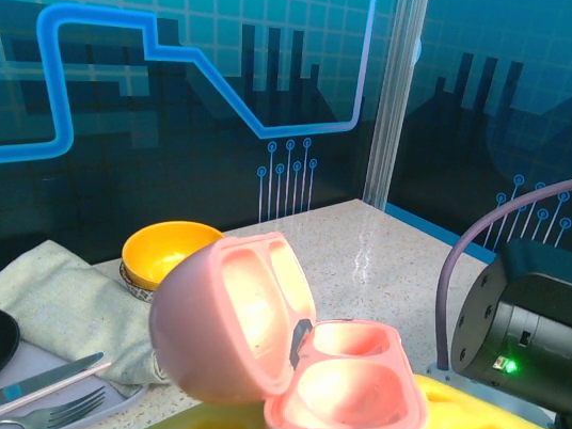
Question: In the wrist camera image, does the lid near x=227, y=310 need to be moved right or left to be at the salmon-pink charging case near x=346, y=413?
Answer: right

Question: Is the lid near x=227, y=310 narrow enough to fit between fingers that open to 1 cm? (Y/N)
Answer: N

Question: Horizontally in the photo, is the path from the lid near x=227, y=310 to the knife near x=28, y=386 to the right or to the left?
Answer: left

